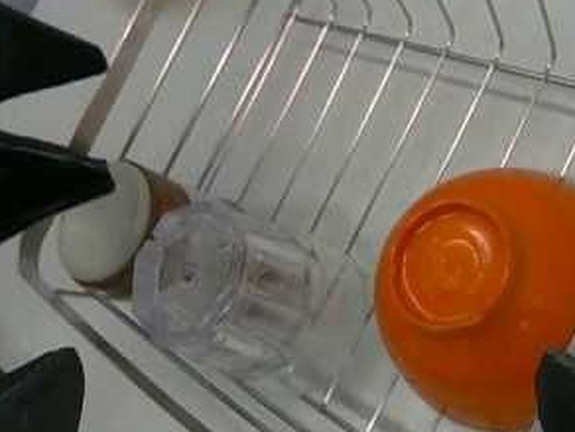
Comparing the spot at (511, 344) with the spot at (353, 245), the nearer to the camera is the spot at (511, 344).
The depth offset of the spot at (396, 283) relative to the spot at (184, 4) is -29 cm.
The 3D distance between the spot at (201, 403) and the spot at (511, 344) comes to 23 cm.
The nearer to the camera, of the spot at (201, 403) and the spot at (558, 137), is the spot at (558, 137).
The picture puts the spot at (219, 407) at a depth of 45 cm.
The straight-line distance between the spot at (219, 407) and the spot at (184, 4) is 32 cm.
